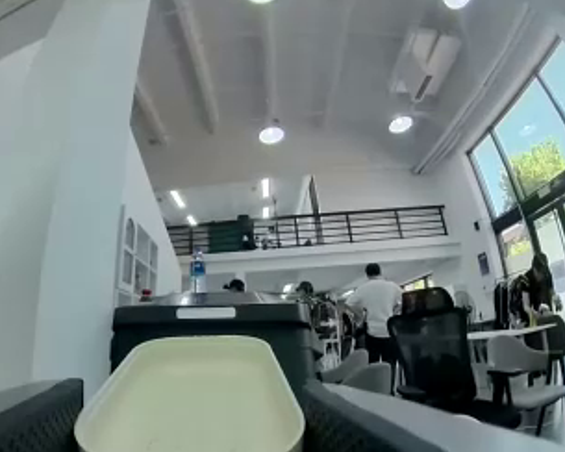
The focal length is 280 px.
Tell me how far it is between the surface at 178,97 and the surface at 356,104.
=> 362 centimeters.
Could you estimate how far the surface at 173,191 is from the camera?
=> 625 centimeters.
Give me the range from the camera to the surface at 432,265.
=> 649 centimeters.
The surface at 252,62 to the surface at 432,265, how far?
=> 571 centimeters.
Is the distance from the camera to the surface at 356,104 smaller than the distance from the camera to the surface at 271,15?
=> No.
Work out how far the surface at 252,62 is from the camera's viewpoint.
=> 481 centimeters.
The surface at 178,97 or the surface at 134,280, which one's closer?
=> The surface at 134,280.
